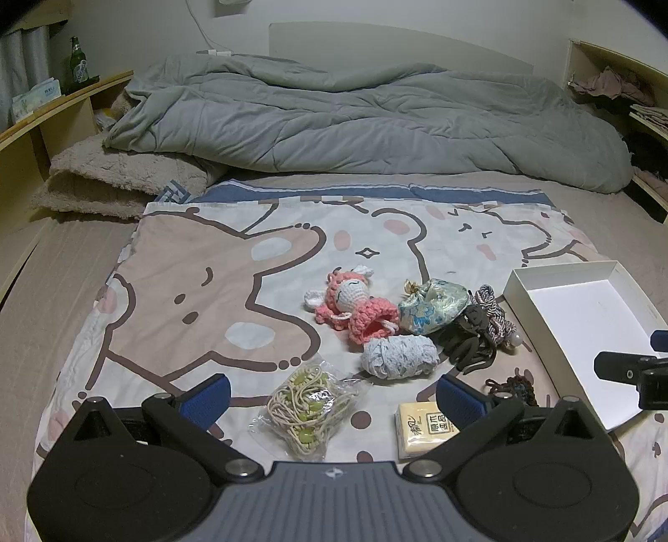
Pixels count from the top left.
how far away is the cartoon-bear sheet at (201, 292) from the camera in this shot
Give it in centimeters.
~42.6 centimeters
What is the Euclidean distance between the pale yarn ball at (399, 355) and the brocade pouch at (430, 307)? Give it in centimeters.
~6.7 centimeters
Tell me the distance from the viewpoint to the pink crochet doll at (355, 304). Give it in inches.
~14.4 inches
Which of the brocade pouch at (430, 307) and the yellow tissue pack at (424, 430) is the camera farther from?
the brocade pouch
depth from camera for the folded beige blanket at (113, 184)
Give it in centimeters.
~50.8 centimeters
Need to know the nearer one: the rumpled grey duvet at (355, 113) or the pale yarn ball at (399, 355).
the pale yarn ball
